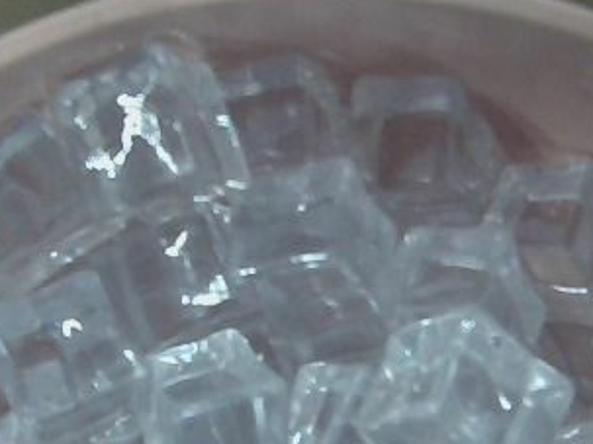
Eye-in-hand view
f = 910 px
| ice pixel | (247, 409) |
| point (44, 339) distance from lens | 6.0 in |
